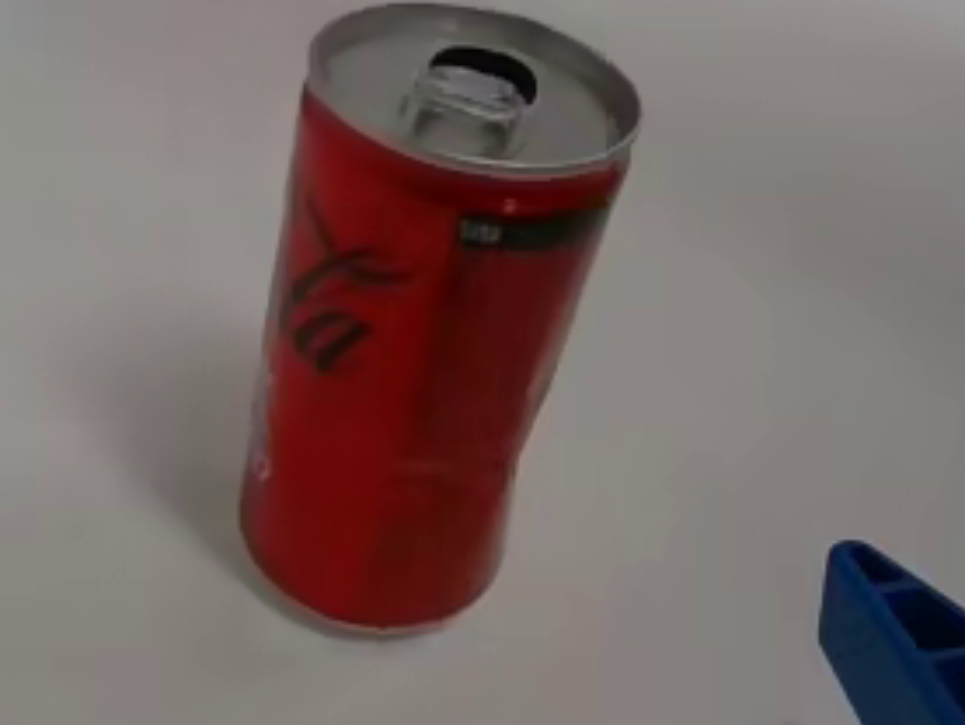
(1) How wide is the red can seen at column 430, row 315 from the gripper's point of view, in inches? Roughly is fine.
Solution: I'd put it at 2 in.
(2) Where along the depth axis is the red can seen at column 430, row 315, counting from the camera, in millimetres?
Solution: Estimated at 205 mm.
